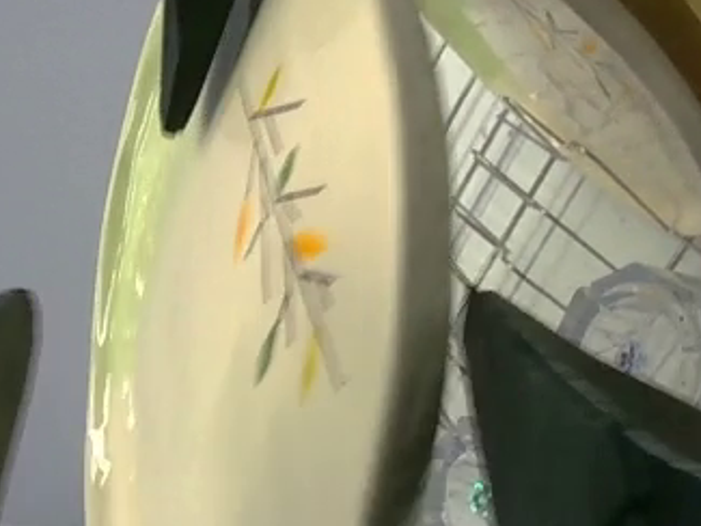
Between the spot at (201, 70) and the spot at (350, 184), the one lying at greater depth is the spot at (201, 70).
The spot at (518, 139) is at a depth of 54.2 cm.
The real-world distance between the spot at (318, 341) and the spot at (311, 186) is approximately 3.0 cm.
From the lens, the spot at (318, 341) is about 14.7 cm away.
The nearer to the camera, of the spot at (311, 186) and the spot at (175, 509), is the spot at (311, 186).
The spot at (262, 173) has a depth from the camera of 17.9 cm.
